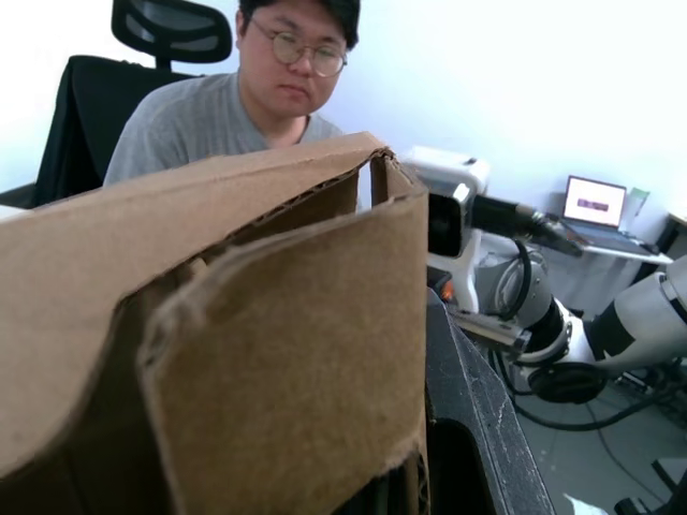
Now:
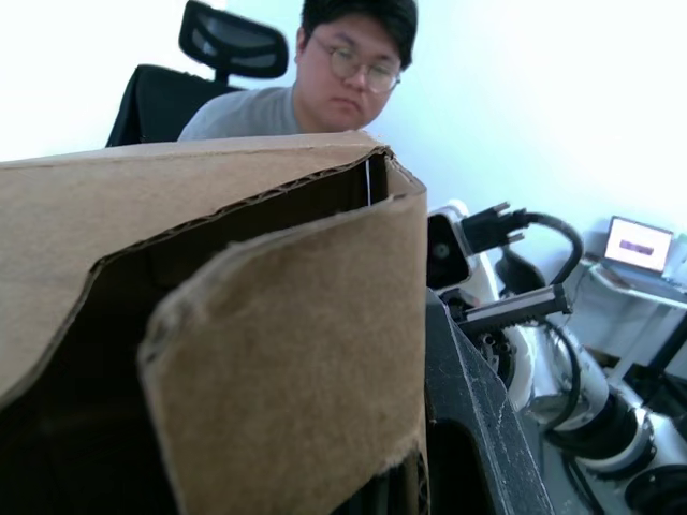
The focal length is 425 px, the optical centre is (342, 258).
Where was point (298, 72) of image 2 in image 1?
[241, 58]
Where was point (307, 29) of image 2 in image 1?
[246, 12]
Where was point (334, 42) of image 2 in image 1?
[275, 26]
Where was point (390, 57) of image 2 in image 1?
[335, 38]
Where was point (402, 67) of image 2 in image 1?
[348, 47]
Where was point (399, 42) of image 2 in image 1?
[343, 22]
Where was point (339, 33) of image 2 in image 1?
[280, 16]
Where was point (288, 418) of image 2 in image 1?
moved
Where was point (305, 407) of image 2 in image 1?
moved
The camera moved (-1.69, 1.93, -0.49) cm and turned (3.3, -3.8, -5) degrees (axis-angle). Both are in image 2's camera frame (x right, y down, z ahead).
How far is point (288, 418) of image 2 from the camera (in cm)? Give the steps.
Same point in image 1: it moved, so can't triangulate
Estimated depth ≈ 5.6 cm
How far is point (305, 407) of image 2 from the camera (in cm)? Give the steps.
Same point in image 1: it moved, so can't triangulate
Estimated depth ≈ 5.7 cm
